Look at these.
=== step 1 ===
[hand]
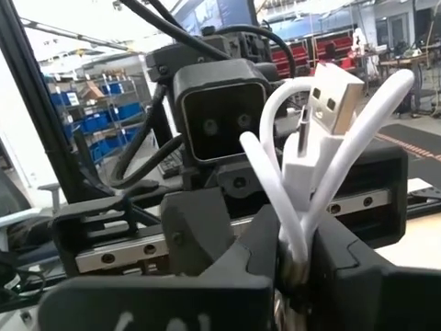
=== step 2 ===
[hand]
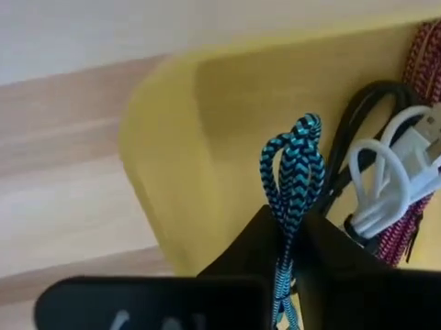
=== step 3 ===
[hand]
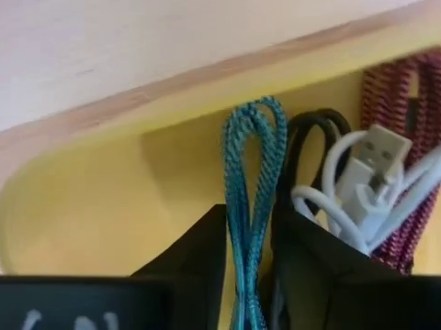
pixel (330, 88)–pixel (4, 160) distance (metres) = 0.121
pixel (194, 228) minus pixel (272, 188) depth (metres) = -0.021
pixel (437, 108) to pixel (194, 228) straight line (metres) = 0.092
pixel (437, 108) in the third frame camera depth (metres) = 0.101
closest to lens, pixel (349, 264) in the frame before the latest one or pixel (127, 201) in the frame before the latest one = pixel (349, 264) in the frame before the latest one
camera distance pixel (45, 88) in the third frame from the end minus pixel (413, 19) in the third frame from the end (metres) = -3.847
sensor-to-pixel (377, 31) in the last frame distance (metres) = 0.099
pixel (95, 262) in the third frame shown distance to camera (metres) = 0.127
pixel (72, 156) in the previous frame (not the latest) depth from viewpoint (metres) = 0.127
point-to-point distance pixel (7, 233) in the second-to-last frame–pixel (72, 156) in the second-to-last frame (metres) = 0.053
